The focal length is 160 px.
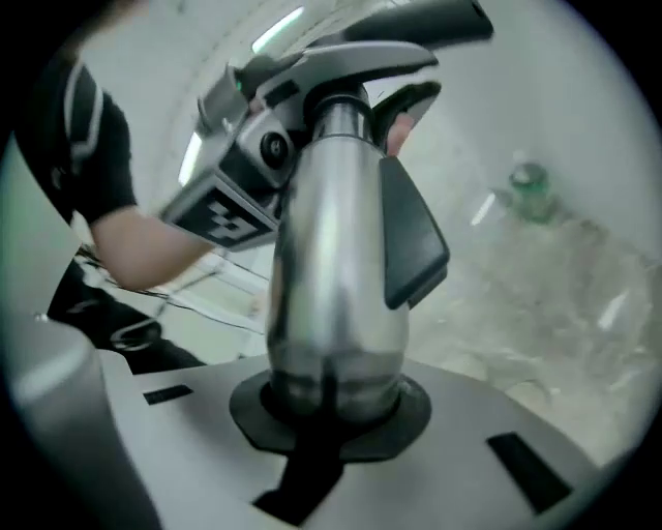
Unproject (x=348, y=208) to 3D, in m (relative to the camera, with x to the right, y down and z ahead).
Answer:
(0.008, -0.033, 0.084)

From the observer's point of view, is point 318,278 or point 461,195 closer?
point 318,278

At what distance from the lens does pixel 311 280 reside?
0.084 meters

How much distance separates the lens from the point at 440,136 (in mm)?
853

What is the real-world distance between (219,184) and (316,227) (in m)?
0.075

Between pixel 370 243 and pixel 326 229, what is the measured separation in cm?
2.6

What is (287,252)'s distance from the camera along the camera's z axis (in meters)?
0.090

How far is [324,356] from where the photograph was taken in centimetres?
7.0

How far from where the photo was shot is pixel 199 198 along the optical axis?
0.088m

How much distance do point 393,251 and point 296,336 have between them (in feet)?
0.227

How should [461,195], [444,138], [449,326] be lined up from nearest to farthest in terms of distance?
[449,326]
[461,195]
[444,138]

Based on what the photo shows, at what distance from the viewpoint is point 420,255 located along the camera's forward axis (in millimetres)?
83

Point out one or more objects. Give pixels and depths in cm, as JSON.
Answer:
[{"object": "silver wand", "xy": [331, 260], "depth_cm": 8.3}]

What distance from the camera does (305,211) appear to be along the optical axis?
88mm

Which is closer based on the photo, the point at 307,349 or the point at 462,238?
the point at 307,349

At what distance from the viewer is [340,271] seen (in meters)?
0.082

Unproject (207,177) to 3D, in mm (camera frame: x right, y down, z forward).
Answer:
(-89, -63, 84)
